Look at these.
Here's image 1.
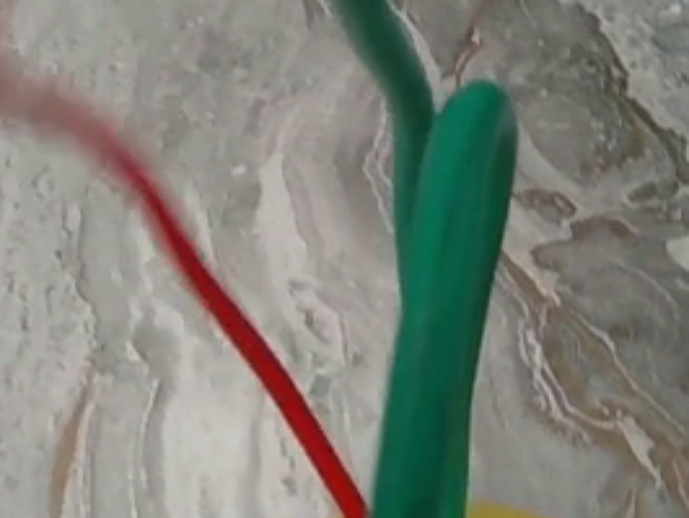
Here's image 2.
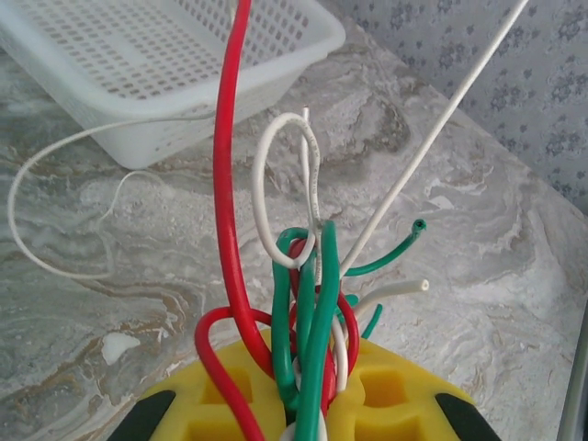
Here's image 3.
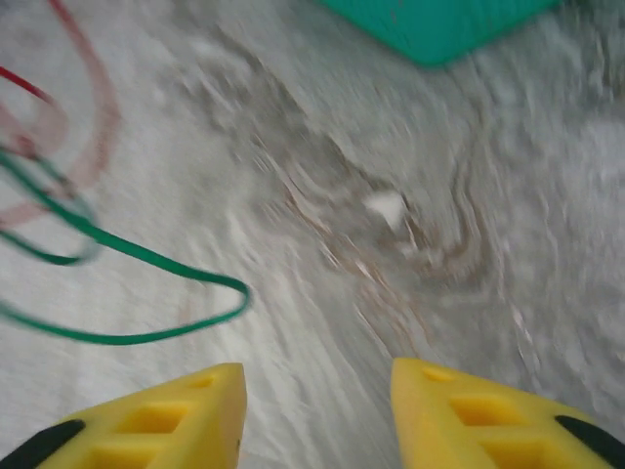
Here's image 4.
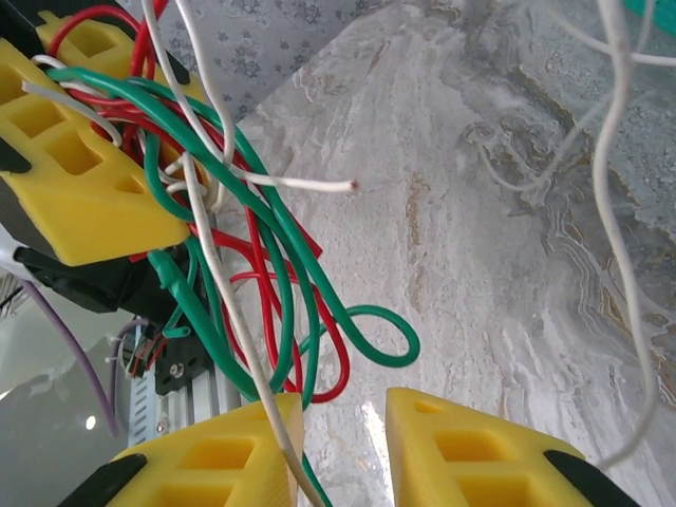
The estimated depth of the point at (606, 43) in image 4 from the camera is 29.4 centimeters.
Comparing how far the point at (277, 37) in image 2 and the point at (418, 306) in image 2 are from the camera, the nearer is the point at (418, 306) in image 2.
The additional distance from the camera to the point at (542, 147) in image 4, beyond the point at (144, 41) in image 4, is 18.3 centimeters.
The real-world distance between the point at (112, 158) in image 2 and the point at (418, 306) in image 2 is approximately 29.6 centimeters.
